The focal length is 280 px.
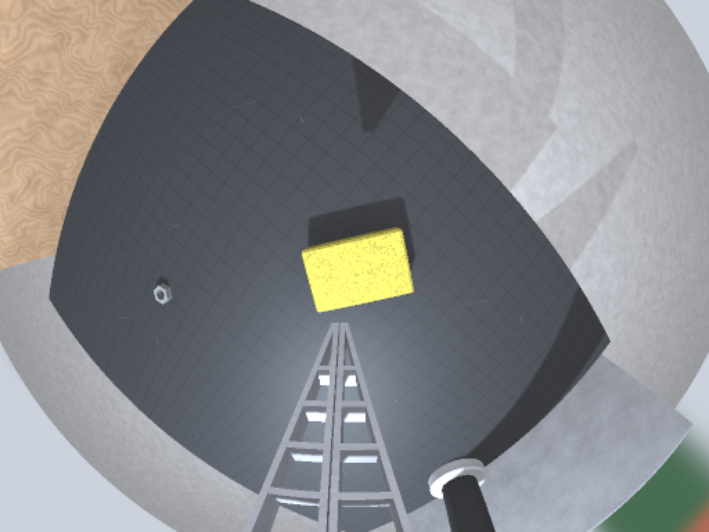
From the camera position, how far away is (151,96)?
22.8 centimetres

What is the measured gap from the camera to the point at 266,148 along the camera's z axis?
0.799 ft

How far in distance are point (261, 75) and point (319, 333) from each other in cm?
27.4

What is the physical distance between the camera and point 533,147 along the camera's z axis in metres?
1.061

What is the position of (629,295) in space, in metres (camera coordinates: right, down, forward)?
(1.813, 0.196, 1.196)

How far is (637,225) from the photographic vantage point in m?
1.104

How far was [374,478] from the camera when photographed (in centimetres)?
32.7

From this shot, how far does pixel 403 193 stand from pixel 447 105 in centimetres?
107.9

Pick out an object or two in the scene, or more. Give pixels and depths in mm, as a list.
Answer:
- sponge [357,269]: 234 mm
- nut [159,294]: 272 mm

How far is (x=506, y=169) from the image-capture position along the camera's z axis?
1090mm

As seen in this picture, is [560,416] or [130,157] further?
[560,416]

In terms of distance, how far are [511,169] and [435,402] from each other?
1.176 meters

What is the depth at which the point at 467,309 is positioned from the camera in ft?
0.891

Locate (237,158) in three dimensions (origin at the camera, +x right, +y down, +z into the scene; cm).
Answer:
(-11.6, -10.6, 24.6)

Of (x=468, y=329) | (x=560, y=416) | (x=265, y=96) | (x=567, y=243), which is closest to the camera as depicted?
(x=265, y=96)

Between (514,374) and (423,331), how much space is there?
0.144 metres

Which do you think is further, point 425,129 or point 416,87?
point 416,87

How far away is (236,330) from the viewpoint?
281 millimetres
